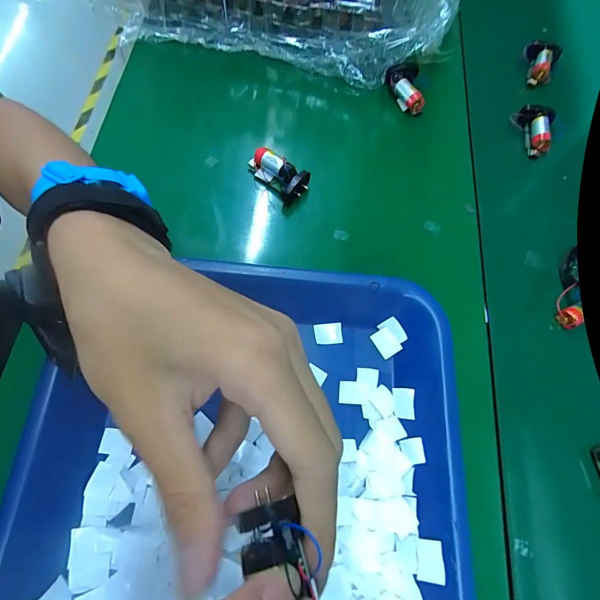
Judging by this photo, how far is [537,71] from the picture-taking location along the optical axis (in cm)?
39.1

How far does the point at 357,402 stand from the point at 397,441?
0.036 metres

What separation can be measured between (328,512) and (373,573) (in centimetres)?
13.2

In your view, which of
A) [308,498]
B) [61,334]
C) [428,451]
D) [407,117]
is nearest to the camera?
[308,498]

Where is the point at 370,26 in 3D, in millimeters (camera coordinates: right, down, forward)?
(65, -250, 334)

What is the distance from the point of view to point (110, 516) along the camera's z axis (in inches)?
8.50

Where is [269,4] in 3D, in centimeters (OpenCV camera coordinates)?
(-2.8, -26.7, 33.0)

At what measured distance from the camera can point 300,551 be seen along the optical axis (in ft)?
0.398

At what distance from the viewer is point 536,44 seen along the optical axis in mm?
401

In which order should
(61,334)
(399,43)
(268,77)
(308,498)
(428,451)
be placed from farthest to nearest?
(268,77) > (399,43) > (428,451) > (61,334) > (308,498)

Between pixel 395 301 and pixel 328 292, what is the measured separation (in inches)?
1.87

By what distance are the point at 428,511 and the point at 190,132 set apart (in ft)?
1.589

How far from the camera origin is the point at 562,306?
0.297 meters

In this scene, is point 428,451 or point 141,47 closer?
point 428,451

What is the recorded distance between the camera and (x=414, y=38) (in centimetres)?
33.2

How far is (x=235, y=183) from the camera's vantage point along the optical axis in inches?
20.76

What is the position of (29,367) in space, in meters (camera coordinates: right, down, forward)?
(-0.189, 0.047, 0.256)

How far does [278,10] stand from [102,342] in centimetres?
35.4

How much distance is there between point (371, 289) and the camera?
0.256 m

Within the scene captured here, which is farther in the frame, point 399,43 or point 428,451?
point 399,43

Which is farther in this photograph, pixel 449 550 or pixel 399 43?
pixel 399 43

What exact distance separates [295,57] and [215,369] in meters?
0.370

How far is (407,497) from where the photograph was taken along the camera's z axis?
22.8 cm
